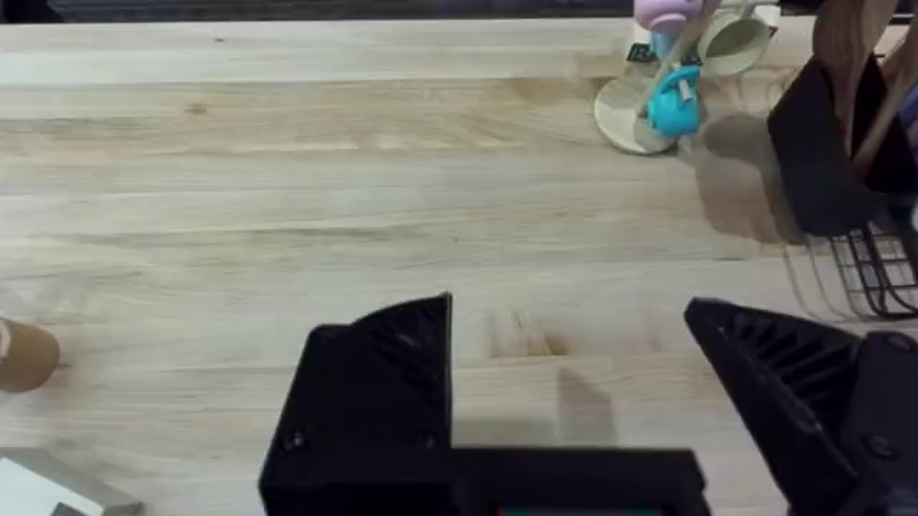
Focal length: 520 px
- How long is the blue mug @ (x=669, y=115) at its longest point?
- Approx. 2.4 in.
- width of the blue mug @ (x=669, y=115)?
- Approx. 1.7 in.
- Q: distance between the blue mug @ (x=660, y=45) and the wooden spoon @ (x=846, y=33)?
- Approx. 6.0 in.
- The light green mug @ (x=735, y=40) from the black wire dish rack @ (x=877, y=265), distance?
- Approx. 10.8 in.
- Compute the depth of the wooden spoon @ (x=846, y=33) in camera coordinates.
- Approx. 15.5 in.
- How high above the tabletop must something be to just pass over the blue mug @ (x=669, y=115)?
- Approx. 4.3 in.
